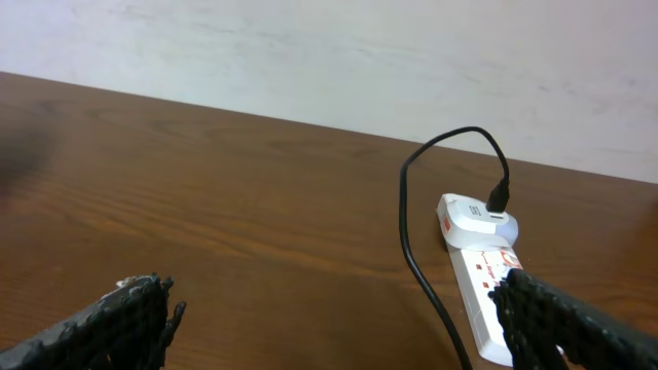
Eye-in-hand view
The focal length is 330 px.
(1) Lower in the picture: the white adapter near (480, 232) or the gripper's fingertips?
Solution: the gripper's fingertips
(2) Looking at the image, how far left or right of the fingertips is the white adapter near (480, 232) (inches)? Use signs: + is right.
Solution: +5.9
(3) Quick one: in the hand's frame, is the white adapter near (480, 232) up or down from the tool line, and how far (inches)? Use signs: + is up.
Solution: -4.3
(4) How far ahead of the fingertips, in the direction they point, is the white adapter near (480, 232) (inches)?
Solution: 8.2
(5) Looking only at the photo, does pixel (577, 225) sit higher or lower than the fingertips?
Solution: higher
